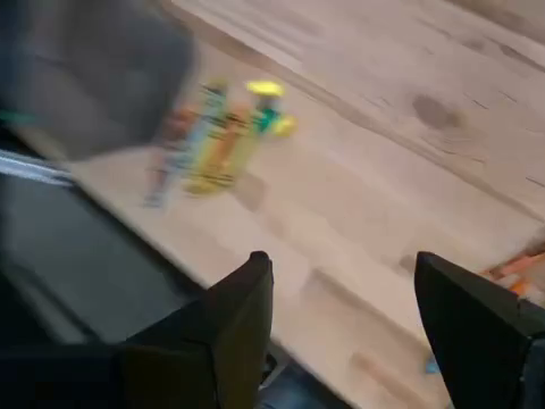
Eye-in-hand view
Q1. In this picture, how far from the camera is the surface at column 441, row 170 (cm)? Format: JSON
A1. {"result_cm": 25.2}

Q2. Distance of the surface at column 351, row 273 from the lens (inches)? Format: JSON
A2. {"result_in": 12.0}

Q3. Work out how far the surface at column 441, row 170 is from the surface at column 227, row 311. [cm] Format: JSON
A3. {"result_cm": 22.8}

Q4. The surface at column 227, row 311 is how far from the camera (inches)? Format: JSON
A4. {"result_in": 2.7}

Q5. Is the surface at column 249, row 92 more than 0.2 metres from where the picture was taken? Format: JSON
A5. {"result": true}

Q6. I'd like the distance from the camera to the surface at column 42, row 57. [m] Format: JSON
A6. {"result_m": 0.442}

